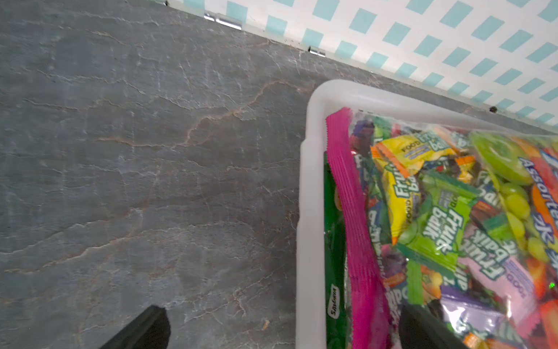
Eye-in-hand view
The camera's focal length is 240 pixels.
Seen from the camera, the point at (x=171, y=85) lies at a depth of 10.9 in.
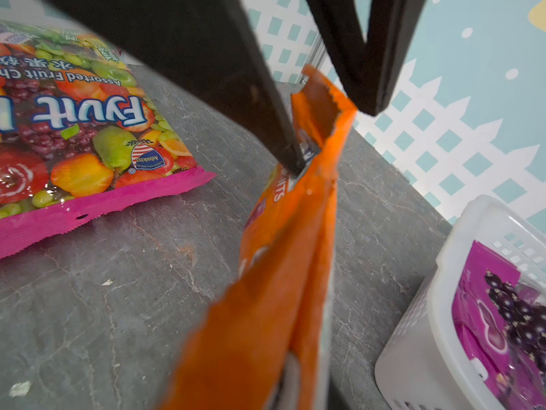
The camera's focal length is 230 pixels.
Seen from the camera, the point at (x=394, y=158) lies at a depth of 20.5 in.
